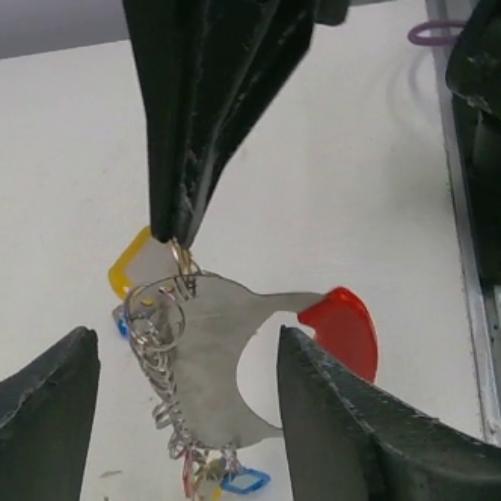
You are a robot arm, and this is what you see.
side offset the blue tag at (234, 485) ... Right: 2.8 centimetres
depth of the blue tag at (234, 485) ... 36.9 centimetres
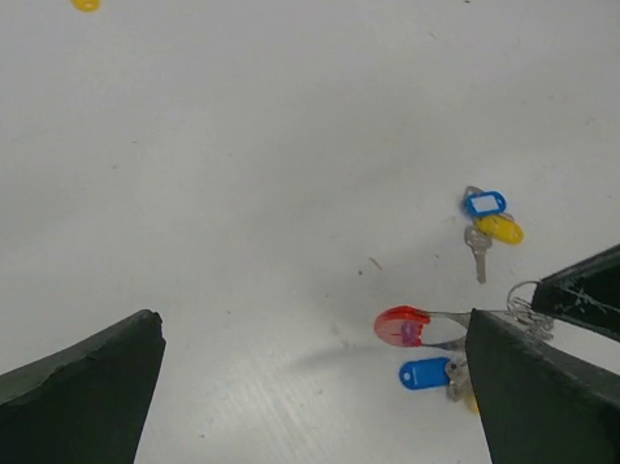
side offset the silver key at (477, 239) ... Right: 14.1 centimetres
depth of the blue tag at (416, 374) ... 39.3 centimetres
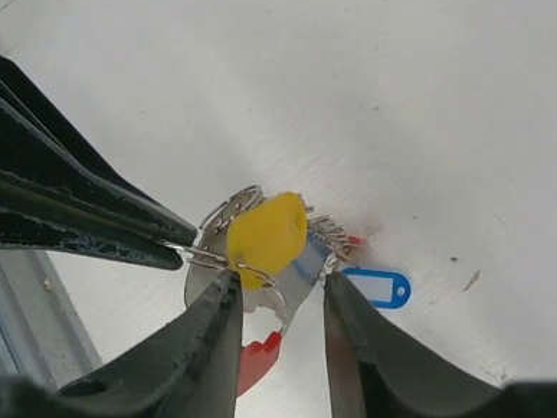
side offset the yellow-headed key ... Left: 0.5 centimetres
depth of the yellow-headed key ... 16.8 centimetres
